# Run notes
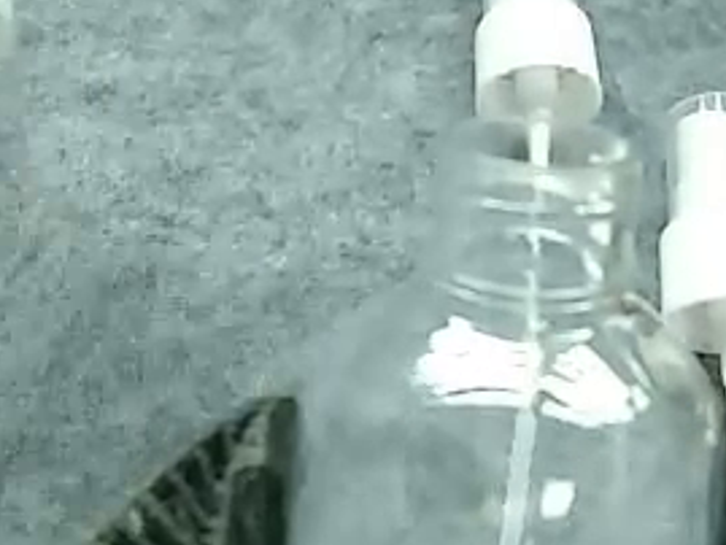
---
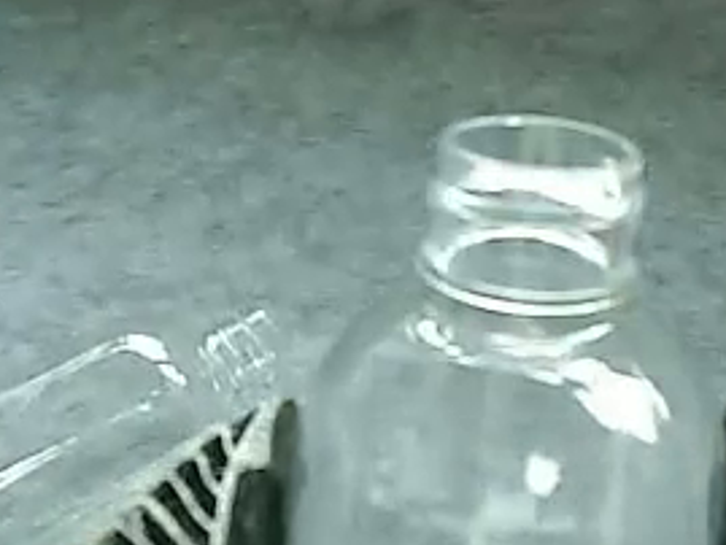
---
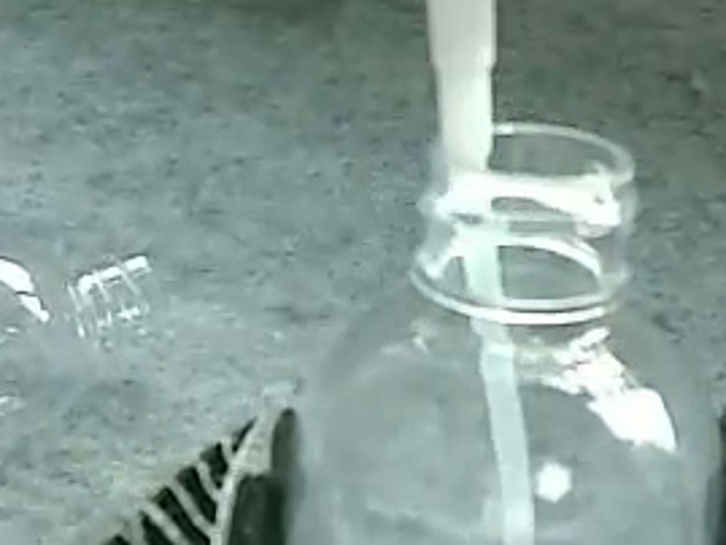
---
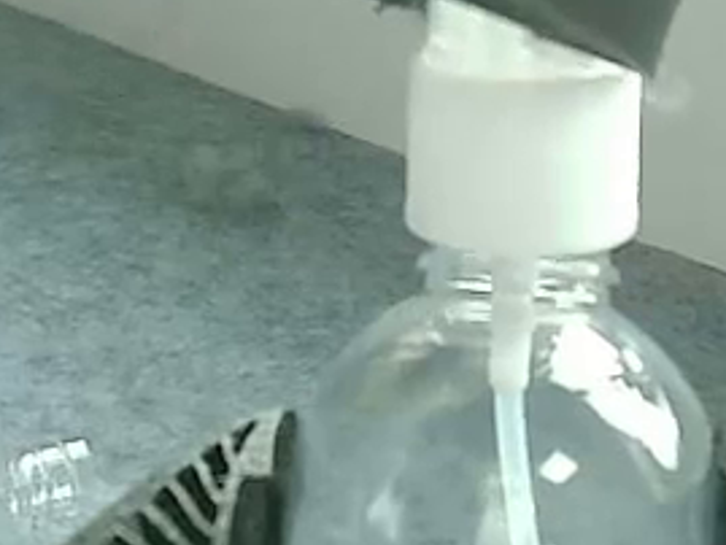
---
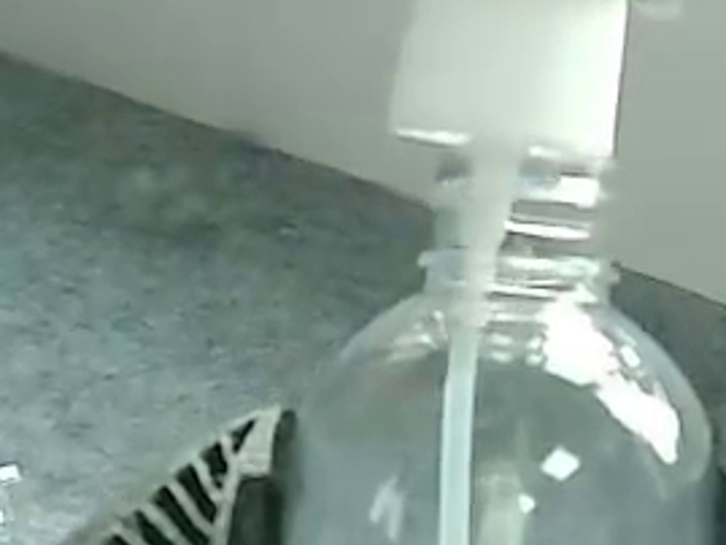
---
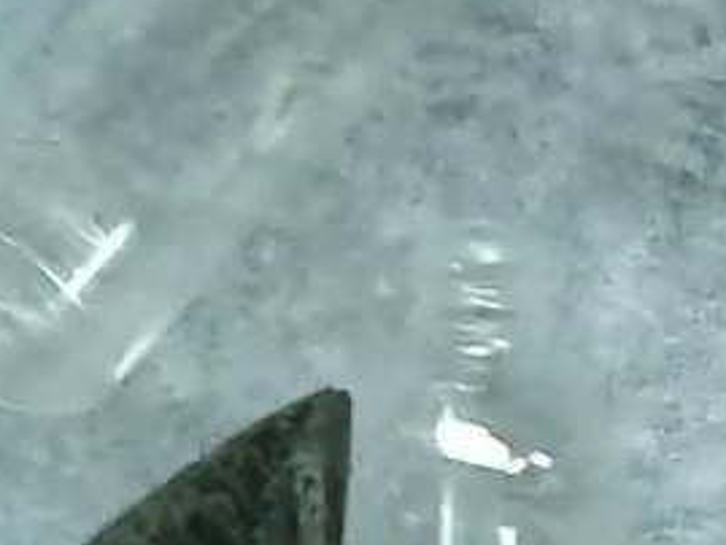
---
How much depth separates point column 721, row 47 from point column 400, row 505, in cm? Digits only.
2.6
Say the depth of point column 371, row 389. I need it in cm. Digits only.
19.2
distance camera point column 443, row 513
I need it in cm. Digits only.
19.4
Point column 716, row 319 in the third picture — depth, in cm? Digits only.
30.0
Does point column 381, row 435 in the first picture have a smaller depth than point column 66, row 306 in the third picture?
Yes.
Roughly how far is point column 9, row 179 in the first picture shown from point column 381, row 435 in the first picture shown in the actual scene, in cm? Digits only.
14.9
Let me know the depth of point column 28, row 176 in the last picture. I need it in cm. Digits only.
19.5
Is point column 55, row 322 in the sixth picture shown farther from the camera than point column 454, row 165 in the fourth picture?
Yes.
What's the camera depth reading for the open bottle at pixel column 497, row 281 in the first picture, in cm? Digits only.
11.3
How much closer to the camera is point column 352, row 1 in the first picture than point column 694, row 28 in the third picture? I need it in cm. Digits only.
17.0
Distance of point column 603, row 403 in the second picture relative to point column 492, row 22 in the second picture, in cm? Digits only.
32.7
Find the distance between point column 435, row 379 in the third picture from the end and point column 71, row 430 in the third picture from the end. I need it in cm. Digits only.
23.7
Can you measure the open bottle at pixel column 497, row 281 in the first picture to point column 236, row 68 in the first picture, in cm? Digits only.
14.2
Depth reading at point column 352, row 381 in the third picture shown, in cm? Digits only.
11.5
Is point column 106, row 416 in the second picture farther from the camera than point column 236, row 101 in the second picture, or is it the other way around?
point column 236, row 101 in the second picture
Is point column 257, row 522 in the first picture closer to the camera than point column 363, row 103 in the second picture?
Yes.
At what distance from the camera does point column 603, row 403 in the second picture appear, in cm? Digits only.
10.8
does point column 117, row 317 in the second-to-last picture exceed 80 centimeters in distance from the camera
No.
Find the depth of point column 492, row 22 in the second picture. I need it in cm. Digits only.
41.9
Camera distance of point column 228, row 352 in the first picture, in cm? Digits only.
21.7
